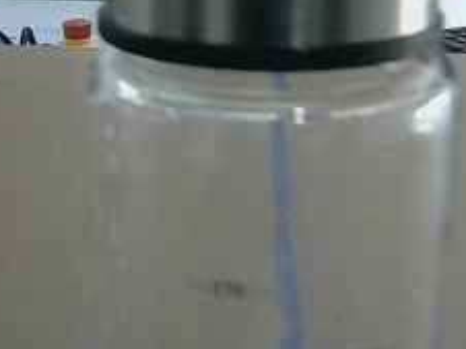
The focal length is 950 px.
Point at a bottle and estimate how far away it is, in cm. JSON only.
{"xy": [275, 89], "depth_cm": 12.0}
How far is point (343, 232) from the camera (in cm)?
12.3
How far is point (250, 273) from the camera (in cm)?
12.6
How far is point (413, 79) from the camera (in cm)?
12.1
